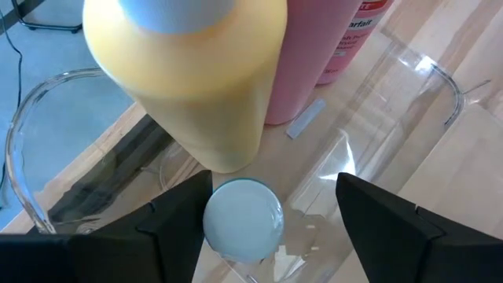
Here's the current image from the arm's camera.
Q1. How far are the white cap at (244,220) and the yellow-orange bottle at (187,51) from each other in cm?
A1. approx. 5.5 cm

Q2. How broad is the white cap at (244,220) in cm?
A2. approx. 2.6 cm

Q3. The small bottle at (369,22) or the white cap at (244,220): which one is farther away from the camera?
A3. the small bottle

